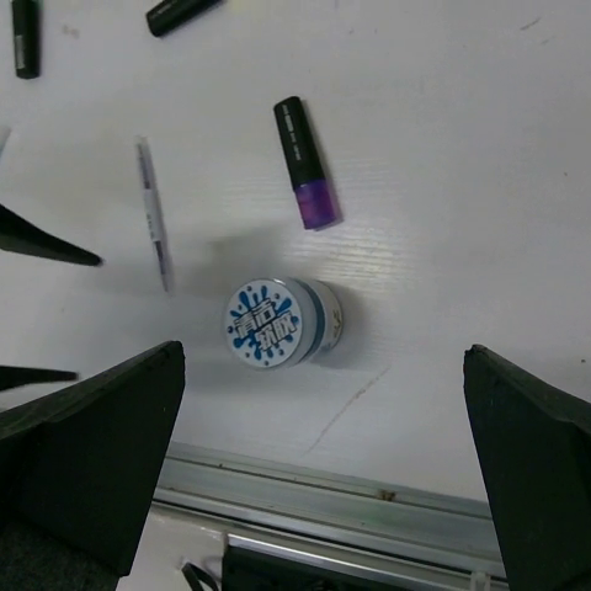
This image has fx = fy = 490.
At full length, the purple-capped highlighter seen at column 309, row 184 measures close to 11 cm.
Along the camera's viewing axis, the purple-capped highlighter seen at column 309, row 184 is 37 cm out.
